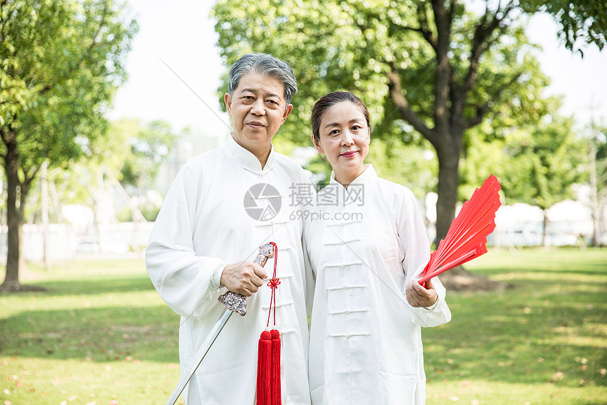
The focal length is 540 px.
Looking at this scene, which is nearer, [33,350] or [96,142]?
[33,350]

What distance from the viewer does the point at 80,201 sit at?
102ft

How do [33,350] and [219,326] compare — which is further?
[33,350]

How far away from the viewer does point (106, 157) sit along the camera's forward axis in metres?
24.3

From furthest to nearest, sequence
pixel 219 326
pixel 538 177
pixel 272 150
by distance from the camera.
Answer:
pixel 538 177 > pixel 272 150 > pixel 219 326

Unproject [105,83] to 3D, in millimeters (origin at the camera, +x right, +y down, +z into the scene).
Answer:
(-4090, -2450, 11117)

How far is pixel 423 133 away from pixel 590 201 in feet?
99.6

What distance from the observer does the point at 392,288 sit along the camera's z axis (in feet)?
7.36

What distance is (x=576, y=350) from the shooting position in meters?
6.68

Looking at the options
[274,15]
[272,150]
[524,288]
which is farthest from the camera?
[524,288]

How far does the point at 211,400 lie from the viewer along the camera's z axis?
7.27 ft

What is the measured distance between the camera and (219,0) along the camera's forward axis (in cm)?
931

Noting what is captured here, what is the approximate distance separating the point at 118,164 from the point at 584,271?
71.7 feet

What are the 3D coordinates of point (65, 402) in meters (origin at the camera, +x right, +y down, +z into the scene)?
(-2.15, 1.81, 4.87)

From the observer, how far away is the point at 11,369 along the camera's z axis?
5.94 metres

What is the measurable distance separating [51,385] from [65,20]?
5781 mm

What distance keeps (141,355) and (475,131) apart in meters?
11.4

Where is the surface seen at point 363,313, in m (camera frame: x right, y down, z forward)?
(0.25, 0.46, 2.24)

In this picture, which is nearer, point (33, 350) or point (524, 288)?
point (33, 350)

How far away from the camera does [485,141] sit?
14.3 metres

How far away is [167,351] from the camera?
22.5ft

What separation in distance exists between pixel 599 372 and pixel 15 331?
7757 millimetres

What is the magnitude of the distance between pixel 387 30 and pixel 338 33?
6.42 feet
